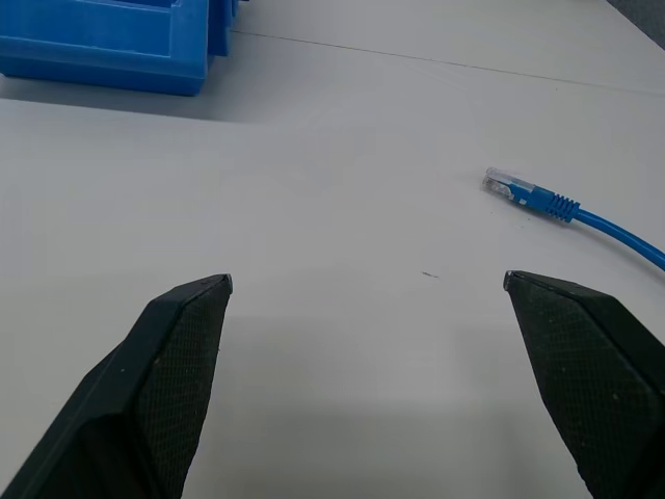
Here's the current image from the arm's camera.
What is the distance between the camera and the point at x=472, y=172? It's about 0.215m away.
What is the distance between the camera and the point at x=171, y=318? It's about 0.070m away.
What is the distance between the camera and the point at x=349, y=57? It's about 0.267m away.
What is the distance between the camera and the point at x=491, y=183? It's about 0.202m away.
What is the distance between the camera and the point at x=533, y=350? It's about 0.090m away.
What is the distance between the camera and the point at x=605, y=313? It's about 0.071m away.
